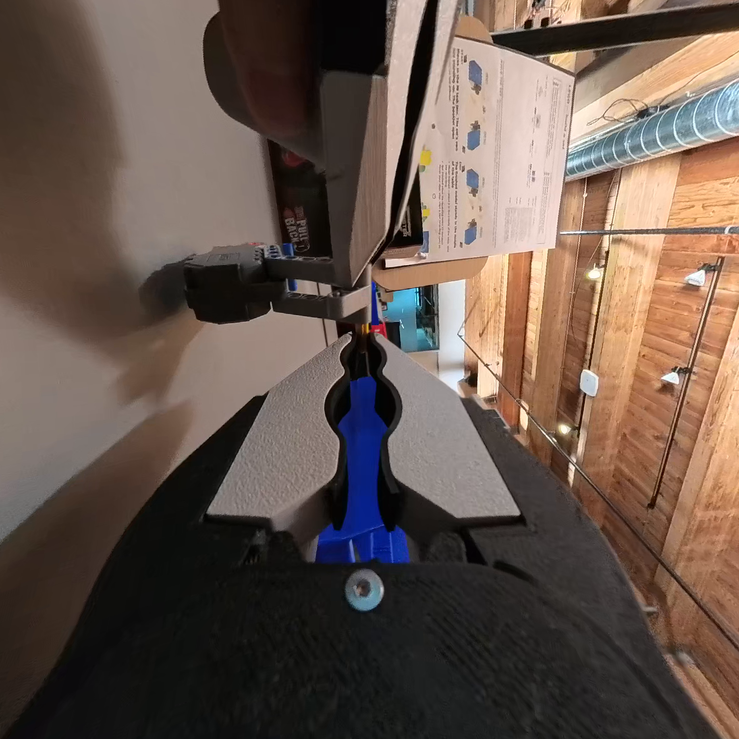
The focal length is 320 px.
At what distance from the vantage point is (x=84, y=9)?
0.102m

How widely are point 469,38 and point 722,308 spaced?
3324mm

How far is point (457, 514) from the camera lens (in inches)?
2.55

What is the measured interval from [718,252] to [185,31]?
12.184 ft

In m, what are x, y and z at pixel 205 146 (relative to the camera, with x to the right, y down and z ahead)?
(-0.092, -0.125, 0.177)

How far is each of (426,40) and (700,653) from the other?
497.2cm

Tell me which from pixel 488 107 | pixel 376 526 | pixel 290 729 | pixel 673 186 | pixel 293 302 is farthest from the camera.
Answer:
pixel 673 186

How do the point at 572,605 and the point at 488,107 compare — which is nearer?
the point at 572,605

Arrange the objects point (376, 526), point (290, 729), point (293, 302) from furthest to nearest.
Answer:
point (376, 526)
point (293, 302)
point (290, 729)

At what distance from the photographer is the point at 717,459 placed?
237.4 centimetres

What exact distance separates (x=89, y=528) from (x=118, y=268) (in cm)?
8.1

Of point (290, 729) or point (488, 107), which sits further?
point (488, 107)

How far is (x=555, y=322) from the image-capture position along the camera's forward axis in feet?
14.821

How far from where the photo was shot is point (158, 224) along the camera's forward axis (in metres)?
0.131

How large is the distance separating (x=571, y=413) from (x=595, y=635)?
5456 millimetres

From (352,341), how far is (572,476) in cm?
508.7

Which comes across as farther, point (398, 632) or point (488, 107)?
point (488, 107)

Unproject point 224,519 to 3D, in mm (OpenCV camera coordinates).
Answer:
(-29, 29, 63)

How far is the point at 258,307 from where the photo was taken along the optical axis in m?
0.136

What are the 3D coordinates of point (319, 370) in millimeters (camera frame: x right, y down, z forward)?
(-17, 0, 105)

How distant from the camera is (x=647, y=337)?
325.4 centimetres

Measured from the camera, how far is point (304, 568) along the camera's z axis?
0.172 feet

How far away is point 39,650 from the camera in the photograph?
7.5cm
